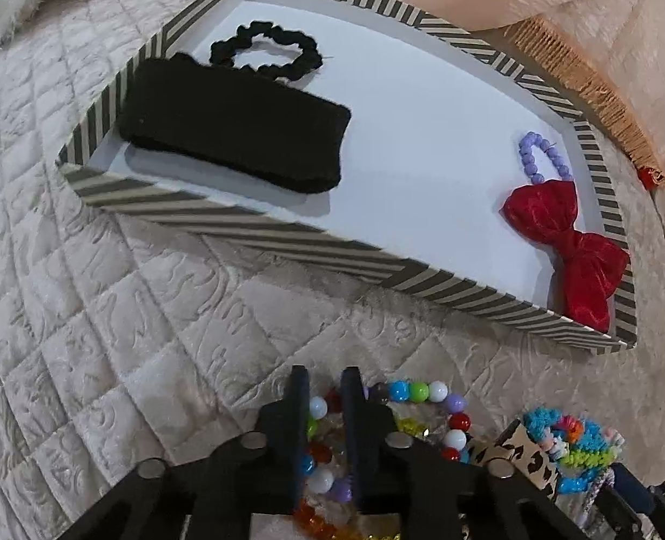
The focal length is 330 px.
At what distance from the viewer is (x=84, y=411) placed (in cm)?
9.7

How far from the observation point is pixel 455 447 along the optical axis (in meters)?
0.120

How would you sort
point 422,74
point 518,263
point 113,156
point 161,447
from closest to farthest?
point 161,447 → point 113,156 → point 518,263 → point 422,74

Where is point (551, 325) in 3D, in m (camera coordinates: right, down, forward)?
(0.110, 0.025, 0.139)

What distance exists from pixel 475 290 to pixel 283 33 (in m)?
0.190

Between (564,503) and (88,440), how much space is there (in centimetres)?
26.0

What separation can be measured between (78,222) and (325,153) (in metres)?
0.121

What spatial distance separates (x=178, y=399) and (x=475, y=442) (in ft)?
0.409

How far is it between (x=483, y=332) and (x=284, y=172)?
123 millimetres

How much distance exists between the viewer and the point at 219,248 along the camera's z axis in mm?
137

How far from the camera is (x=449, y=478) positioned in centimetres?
6.2

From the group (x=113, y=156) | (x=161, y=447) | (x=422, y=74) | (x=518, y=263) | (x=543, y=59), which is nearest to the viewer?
(x=161, y=447)

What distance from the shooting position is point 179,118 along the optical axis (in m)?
0.123

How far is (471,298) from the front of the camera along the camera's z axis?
0.441ft

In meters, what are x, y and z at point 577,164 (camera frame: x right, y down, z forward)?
(0.224, -0.103, 0.235)

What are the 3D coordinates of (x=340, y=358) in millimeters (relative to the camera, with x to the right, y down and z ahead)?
(3, 36, 135)

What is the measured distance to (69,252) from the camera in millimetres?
118

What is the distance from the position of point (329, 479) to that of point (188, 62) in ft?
0.625

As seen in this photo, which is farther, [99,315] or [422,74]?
[422,74]

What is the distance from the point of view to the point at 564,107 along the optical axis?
234mm

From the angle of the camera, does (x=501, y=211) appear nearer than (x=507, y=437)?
No

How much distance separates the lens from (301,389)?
101 mm

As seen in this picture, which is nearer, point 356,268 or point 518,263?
point 356,268
